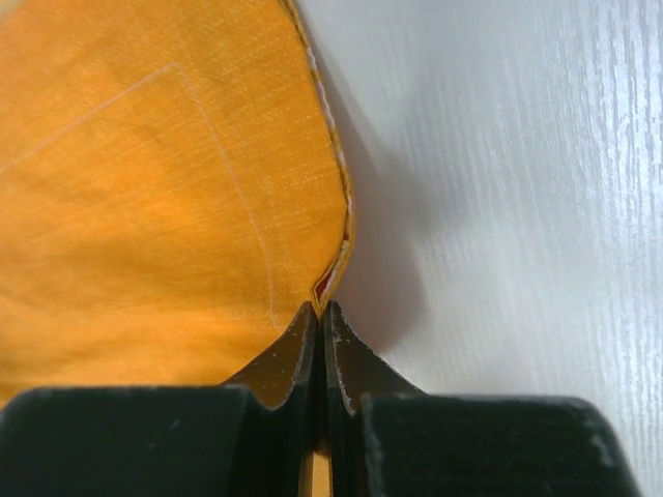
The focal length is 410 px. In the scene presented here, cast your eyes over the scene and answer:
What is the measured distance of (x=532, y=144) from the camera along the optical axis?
0.120m

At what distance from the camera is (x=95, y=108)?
0.164 meters

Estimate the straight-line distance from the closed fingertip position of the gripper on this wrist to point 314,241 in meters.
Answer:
0.026

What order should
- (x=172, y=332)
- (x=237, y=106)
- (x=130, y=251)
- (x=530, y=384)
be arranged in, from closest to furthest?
(x=237, y=106)
(x=530, y=384)
(x=130, y=251)
(x=172, y=332)

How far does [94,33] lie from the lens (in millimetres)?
147

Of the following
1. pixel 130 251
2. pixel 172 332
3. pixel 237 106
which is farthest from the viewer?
pixel 172 332

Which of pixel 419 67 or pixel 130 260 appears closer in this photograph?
pixel 419 67

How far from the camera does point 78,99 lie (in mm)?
165

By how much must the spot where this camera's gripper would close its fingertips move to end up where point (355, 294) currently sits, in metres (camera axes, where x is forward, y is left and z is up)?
(0.027, -0.014, 0.002)

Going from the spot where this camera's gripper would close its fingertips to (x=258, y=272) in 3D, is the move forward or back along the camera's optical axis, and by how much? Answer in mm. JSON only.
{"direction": "forward", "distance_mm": 26}

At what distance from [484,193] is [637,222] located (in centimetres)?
4.5

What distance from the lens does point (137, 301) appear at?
0.219m

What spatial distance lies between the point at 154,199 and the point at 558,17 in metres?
0.160

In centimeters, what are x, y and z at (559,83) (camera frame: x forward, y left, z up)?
(10.9, -6.2, 4.6)

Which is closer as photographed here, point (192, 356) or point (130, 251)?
point (130, 251)

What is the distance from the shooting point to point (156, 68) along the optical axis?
0.146 m

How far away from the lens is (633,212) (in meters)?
0.120

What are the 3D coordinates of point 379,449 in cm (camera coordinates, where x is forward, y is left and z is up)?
(3.2, -0.4, -1.6)

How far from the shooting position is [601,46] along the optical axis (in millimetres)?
101

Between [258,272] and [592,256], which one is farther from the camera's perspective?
[258,272]

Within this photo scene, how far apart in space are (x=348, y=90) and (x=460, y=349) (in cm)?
11.6

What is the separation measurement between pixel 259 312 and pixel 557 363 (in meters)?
0.127

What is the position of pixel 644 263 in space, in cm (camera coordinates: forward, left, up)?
(12.7, -10.0, -0.4)

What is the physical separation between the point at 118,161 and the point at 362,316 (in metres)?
0.126

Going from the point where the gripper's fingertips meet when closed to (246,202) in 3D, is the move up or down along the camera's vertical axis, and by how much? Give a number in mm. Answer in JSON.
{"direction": "up", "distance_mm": 40}

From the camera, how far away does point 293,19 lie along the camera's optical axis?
0.406 feet

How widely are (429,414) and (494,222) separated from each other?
117mm
